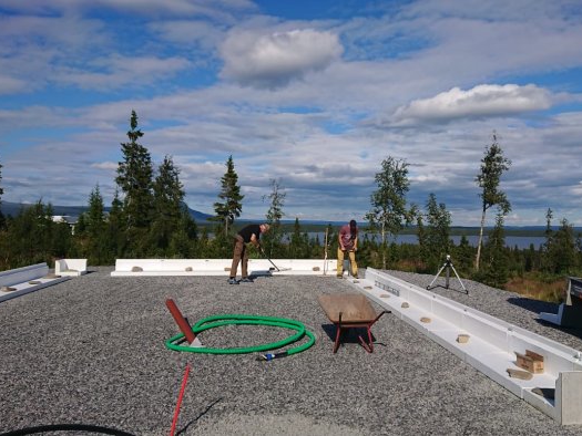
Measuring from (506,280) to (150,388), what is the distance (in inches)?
638

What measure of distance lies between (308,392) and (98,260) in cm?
1724

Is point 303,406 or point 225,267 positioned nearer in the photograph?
point 303,406

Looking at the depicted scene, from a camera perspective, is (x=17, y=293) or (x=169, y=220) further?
(x=169, y=220)

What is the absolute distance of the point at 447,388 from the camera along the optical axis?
20.3ft

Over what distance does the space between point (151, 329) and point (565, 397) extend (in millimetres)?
6485

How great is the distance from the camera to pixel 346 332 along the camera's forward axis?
8890 millimetres

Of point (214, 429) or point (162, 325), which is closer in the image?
point (214, 429)

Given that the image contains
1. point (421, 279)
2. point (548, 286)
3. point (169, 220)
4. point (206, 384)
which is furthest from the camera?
point (169, 220)

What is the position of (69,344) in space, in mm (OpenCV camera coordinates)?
(-3177, 1826, 8247)

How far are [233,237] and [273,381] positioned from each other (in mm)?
19249

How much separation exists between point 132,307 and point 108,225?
46.0 feet

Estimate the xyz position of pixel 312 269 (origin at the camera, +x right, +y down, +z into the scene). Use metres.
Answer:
(0.69, 1.67, 18.04)

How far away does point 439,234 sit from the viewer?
28.4m

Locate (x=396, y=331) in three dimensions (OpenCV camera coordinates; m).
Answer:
(1.77, 1.91, 9.27)

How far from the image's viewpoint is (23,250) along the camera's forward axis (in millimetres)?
22013

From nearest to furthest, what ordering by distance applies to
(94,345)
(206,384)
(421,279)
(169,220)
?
(206,384)
(94,345)
(421,279)
(169,220)

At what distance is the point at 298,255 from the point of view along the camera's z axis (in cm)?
2364

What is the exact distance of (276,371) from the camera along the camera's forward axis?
22.8ft

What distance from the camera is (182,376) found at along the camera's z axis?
6738mm

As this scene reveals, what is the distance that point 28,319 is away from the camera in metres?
10.2

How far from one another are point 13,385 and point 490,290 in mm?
11295

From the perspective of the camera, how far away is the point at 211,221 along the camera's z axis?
39461 millimetres
